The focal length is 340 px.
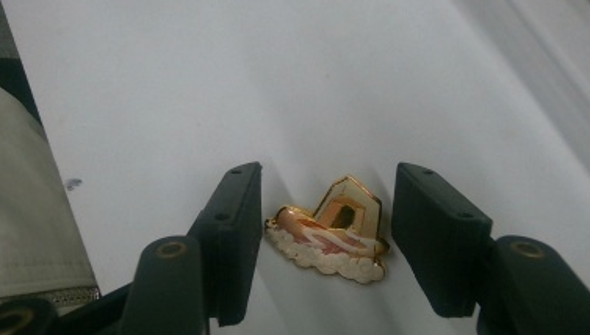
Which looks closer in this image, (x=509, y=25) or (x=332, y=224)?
(x=332, y=224)

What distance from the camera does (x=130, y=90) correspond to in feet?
0.401

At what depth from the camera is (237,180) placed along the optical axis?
8.6cm

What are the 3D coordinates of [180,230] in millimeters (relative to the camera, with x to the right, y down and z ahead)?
(-37, 20, 110)

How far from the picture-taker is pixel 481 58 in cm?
12.4

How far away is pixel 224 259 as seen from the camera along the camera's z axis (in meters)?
0.067

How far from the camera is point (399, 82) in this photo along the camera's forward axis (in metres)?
0.122

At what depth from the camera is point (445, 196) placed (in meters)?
0.074

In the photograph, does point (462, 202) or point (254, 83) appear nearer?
point (462, 202)

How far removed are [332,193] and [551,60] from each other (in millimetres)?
96

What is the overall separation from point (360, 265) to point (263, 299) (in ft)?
0.104

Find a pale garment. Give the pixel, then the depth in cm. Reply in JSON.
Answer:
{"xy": [8, 215], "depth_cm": 11.1}

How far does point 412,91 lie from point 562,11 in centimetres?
6.8

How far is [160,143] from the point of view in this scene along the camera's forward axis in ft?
0.384

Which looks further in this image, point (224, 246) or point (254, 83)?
point (254, 83)

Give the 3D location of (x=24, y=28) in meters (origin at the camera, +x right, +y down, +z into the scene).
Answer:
(-0.104, -0.053, 0.129)

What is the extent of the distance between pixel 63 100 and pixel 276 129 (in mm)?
78

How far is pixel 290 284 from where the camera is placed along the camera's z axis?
10.6 centimetres
